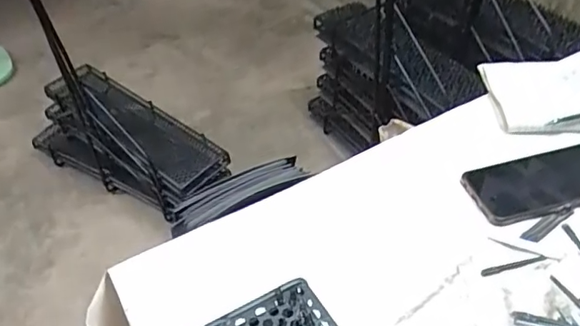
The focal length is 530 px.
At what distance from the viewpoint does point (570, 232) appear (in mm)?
553

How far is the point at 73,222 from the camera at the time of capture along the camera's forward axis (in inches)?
52.45

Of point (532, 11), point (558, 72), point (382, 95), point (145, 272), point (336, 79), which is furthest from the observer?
point (336, 79)

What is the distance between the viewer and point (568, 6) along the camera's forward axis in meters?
1.313

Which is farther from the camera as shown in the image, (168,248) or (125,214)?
(125,214)

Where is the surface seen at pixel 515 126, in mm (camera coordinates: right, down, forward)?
(279, -45, 666)

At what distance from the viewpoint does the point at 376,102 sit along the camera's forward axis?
141.1cm

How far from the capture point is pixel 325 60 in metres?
1.608

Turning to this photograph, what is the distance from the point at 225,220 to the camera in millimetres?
569

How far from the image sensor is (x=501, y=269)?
0.519m

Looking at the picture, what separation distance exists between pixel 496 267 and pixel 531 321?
0.061m

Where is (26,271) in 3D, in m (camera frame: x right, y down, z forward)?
(-0.675, 0.277, 1.330)

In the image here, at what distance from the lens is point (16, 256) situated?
132.7cm

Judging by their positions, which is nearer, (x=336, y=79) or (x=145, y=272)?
(x=145, y=272)

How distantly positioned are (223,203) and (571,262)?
35.7 cm

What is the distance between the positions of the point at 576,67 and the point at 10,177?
140.9 cm

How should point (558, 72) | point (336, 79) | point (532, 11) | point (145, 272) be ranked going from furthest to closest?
point (336, 79), point (532, 11), point (558, 72), point (145, 272)

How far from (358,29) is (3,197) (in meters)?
1.034

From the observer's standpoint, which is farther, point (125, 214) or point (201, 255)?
point (125, 214)

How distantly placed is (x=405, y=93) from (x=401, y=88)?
1.5cm

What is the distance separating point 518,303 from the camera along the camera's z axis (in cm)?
49.0

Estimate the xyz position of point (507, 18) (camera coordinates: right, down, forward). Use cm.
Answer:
(51.6, -34.5, 127.7)

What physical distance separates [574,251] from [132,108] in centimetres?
109.7
